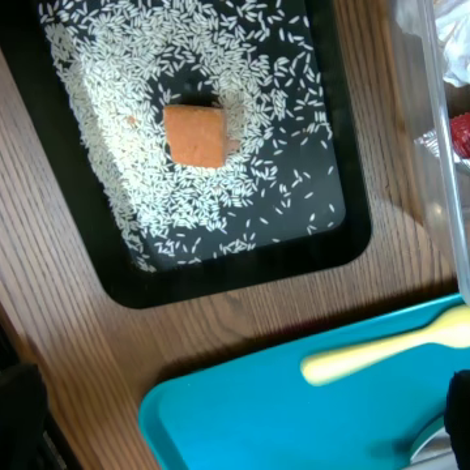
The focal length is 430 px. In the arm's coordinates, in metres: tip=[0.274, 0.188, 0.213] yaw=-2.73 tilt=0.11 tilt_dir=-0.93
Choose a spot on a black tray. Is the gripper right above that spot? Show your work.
Black tray: pixel (139, 289)
Spot straight below the gripper: (253, 179)
Gap right in the image ≈ -0.083 m
Gap up in the image ≈ -0.080 m
Image right, in the arm's axes = (cos(yaw), sin(yaw)) = (cos(-2.73), sin(-2.73)) = (-0.916, -0.400)
Image up, in the arm's axes = (-sin(yaw), cos(yaw)) = (0.400, -0.916)
Move = gap right × image right + gap up × image up = -0.083 × (-0.916, -0.400) + (-0.080) × (0.400, -0.916) = (0.044, 0.106) m
Target = tip + move = (0.274, 0.188) + (0.044, 0.106) = (0.318, 0.294) m
Length of the move = √(0.044² + 0.106²) = 0.115 m
Lined up (within 0.02 m)? 0.115 ≥ 0.02, so no
